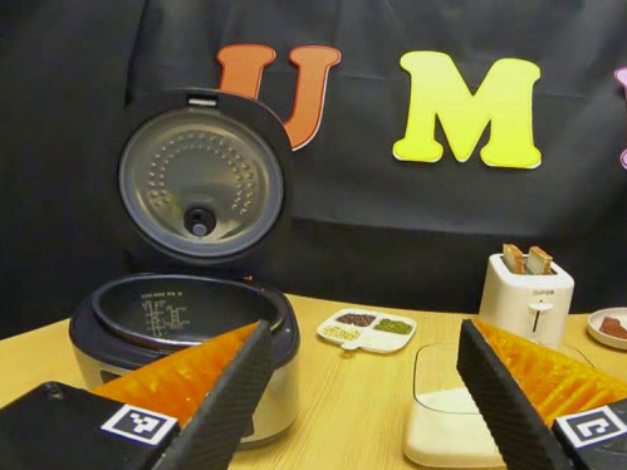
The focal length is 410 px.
Out of the divided seasoning dish at [367, 328] and the white toaster at [525, 298], closest to the camera is the white toaster.
For the rice cooker at [184, 332] versus point [442, 243], the deeper object is point [442, 243].
From the lens, point [365, 267] is about 89.0 cm away.
The z-distance from the camera to point [451, 83] is 79.2 cm.
A string stretched from the rice cooker at [184, 332] to the divided seasoning dish at [367, 328] would measure 33.7 cm.
